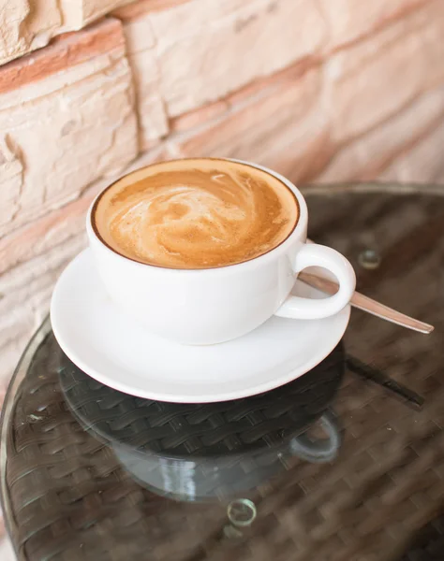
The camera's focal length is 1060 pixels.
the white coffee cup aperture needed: 119 mm.
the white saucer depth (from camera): 527 mm.
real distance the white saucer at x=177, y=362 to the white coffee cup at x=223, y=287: 52 mm.
